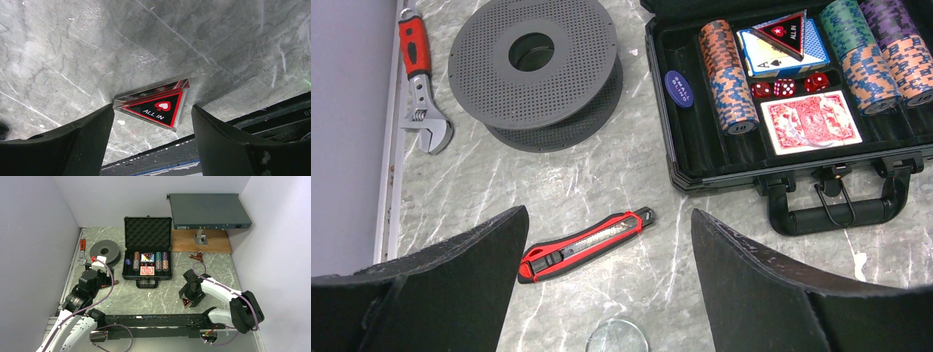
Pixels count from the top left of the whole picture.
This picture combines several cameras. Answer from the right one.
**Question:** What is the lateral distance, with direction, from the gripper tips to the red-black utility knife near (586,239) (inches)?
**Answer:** Approximately 1.3in left.

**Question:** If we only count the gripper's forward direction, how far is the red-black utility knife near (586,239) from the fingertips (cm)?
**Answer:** About 8.3cm.

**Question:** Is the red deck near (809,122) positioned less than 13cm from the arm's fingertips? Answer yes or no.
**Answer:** no

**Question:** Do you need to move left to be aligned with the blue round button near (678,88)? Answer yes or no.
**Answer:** no

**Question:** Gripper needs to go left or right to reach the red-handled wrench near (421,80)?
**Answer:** Pretty sure it's left.

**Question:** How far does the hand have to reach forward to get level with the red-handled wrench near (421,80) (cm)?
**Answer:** 29.4cm from the fingertips.

